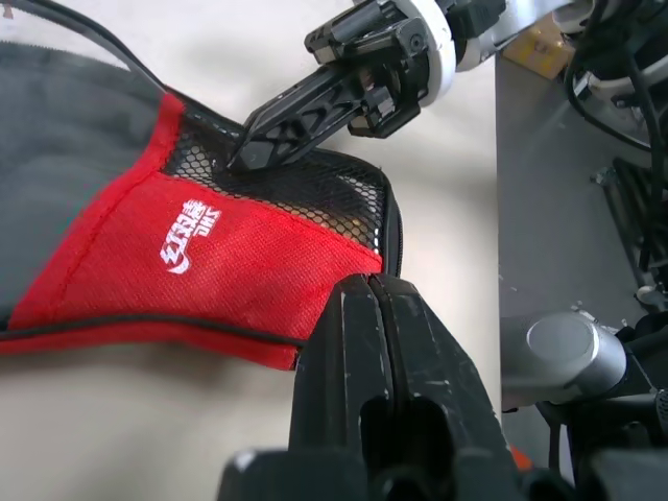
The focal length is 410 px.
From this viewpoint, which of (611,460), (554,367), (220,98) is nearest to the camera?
(611,460)

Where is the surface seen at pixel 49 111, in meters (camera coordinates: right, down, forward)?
(-0.129, -0.064, 0.185)

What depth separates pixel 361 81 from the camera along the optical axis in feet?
0.615

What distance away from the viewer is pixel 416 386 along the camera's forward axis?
0.061m

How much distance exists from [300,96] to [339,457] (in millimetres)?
158

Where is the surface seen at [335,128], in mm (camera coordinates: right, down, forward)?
(1, -58, 194)

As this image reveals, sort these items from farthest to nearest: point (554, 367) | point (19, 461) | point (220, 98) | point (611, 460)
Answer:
point (554, 367)
point (220, 98)
point (19, 461)
point (611, 460)

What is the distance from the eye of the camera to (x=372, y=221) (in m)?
0.173

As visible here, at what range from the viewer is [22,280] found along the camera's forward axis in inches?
5.59

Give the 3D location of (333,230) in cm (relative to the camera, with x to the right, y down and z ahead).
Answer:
(0.0, -0.9, 16.8)

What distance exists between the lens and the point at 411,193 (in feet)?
0.842

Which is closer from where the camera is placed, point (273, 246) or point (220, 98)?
point (273, 246)

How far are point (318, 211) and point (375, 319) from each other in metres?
0.109

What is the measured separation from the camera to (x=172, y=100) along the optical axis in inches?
7.54

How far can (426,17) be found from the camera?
175mm

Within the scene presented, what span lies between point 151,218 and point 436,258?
147 mm

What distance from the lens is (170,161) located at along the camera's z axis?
0.181 metres

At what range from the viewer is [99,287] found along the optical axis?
0.138m

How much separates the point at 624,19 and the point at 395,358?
26.1 centimetres

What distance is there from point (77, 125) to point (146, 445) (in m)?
0.141

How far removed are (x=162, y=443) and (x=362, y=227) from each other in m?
0.107

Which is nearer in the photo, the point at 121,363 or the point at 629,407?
the point at 121,363

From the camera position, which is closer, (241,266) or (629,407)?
(241,266)
